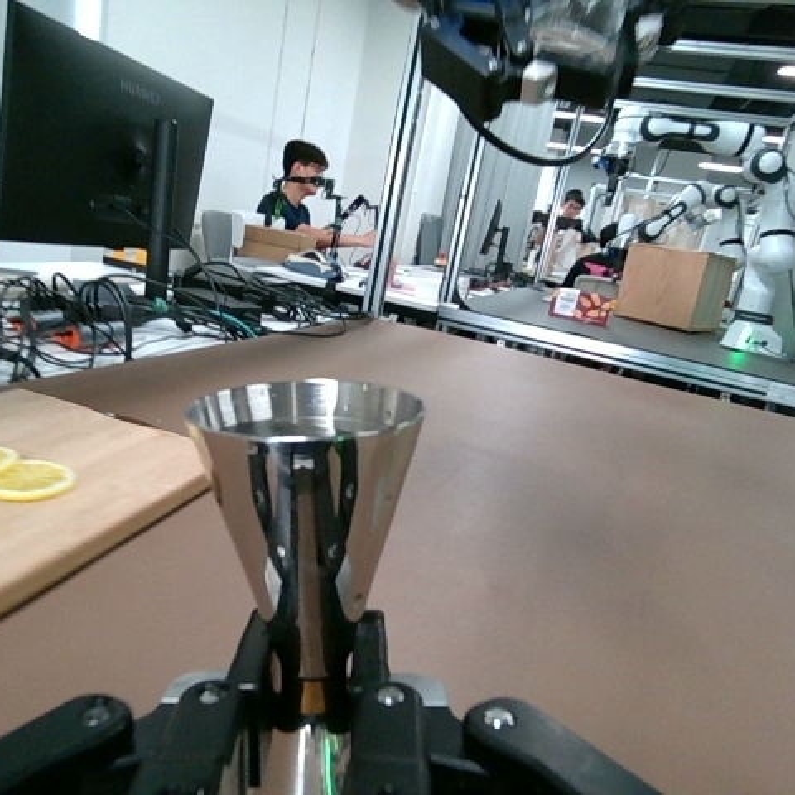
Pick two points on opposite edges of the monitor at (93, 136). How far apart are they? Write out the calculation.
Actual size: about 33.3 cm
Edge pixels: (53, 243), (123, 57)
Size in pixels = sqrt((123 - 53)^2 + (243 - 57)^2) = 199 px
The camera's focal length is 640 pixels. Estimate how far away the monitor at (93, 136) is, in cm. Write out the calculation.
Distance = focal length * actual size / size in pixels = 640 * 33.3 / 199 = 107.1 cm
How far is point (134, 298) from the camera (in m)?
1.061
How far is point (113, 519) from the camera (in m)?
0.413
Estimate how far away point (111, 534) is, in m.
0.405
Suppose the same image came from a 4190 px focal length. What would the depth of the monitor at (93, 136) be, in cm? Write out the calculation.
Distance = focal length * actual size / size in pixels = 4190 * 33.3 / 199 = 701.1 cm
